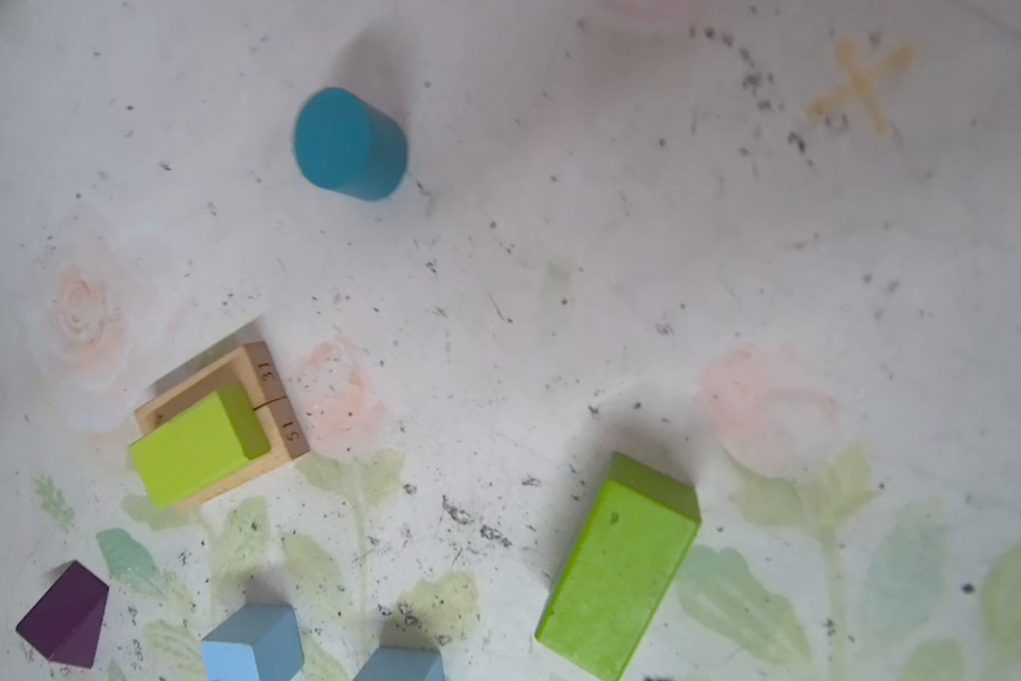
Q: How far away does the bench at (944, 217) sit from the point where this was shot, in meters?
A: Approx. 0.153 meters.
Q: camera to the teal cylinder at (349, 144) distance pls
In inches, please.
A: Approx. 7.1 inches.
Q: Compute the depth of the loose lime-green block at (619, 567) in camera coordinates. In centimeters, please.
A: Approx. 17.3 centimeters.
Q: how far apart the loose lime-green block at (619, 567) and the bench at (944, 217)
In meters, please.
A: Approx. 0.129 meters.
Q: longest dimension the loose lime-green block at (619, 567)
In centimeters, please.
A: Approx. 6.5 centimeters.
